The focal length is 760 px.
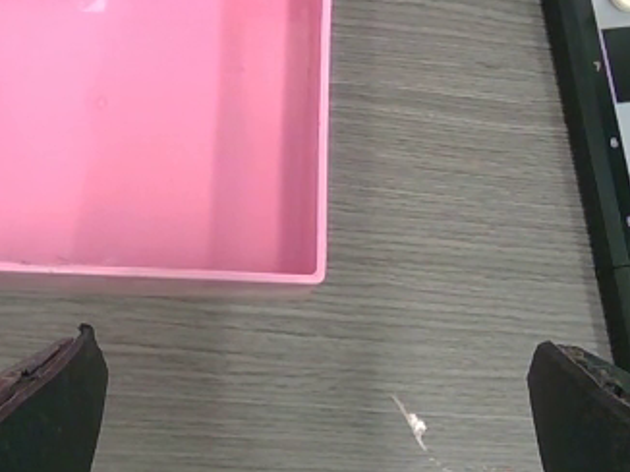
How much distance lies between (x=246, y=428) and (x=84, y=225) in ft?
0.32

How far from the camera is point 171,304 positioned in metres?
0.28

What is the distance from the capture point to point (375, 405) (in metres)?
0.28

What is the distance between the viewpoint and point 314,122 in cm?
24.9

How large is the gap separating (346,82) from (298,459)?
0.485 ft

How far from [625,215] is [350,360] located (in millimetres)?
119

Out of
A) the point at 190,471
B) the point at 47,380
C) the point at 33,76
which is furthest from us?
the point at 33,76

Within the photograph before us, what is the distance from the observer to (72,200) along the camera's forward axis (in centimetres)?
28.7

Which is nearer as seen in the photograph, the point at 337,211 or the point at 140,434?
the point at 140,434

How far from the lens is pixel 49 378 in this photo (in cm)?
12.0

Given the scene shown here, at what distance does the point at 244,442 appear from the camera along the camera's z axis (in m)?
0.28

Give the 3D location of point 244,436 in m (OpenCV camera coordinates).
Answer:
(-0.026, 0.074, 0.277)

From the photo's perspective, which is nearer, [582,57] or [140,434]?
[140,434]

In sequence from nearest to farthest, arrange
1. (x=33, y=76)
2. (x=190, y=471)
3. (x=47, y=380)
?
(x=47, y=380)
(x=190, y=471)
(x=33, y=76)

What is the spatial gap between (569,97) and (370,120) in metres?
0.08

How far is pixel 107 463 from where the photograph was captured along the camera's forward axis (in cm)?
27.2

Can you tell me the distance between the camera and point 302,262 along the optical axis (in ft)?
0.87

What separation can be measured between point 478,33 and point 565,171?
0.07 meters

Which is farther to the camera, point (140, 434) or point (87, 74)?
point (87, 74)

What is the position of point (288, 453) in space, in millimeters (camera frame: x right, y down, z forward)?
(-10, 80, 277)

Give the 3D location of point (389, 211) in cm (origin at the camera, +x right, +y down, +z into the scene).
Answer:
(2.9, -0.9, 29.7)

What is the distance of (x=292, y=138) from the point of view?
0.30 metres

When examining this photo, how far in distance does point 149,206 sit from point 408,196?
10.0cm
